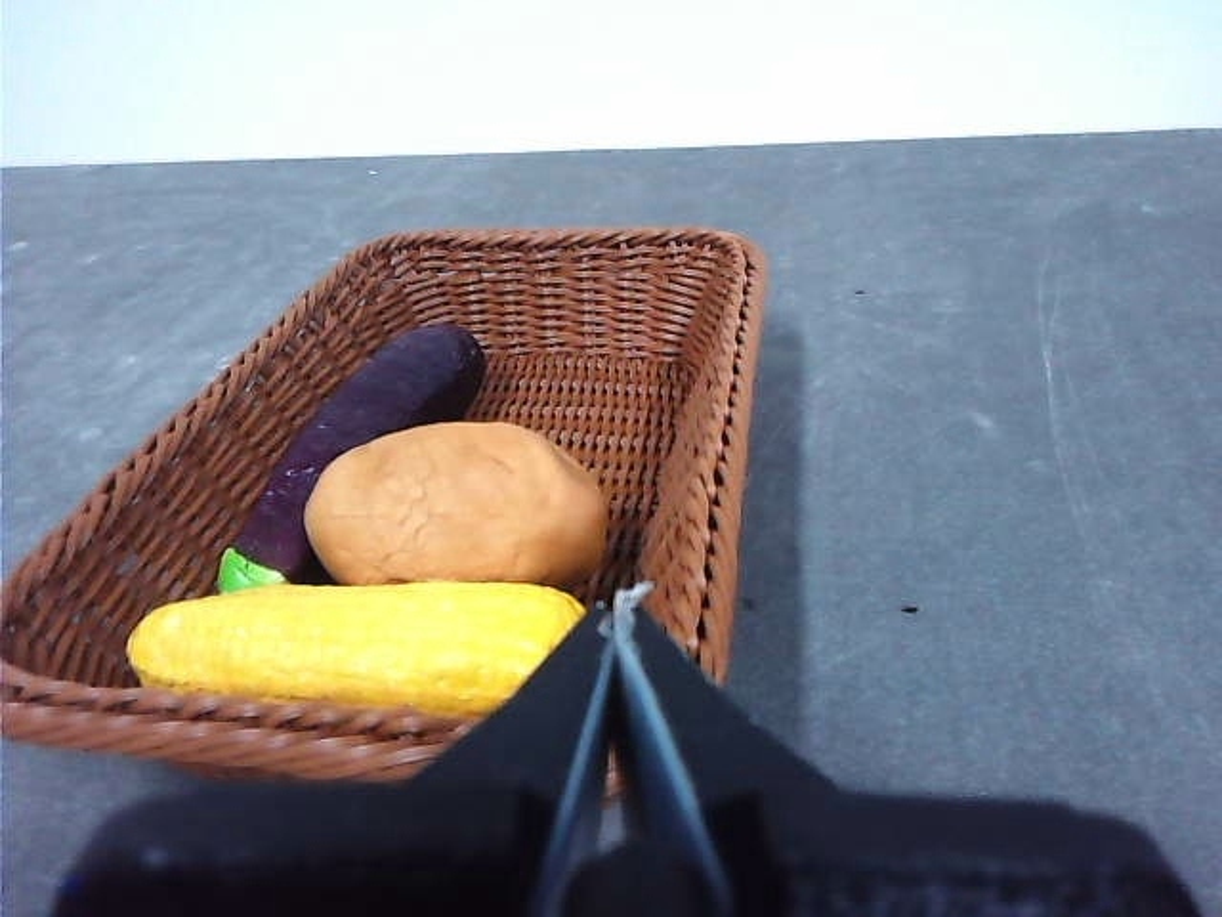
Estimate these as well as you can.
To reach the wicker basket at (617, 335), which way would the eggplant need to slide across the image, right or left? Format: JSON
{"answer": "right"}
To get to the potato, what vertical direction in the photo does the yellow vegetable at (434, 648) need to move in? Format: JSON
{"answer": "up"}
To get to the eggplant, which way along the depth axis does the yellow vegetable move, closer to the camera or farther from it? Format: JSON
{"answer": "farther"}
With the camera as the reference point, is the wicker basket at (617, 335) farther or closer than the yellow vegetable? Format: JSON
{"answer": "farther"}
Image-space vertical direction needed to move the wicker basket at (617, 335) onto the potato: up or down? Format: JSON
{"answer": "down"}
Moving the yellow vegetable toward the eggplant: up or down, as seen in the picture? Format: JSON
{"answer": "up"}
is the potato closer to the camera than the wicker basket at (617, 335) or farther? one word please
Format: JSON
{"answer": "closer"}
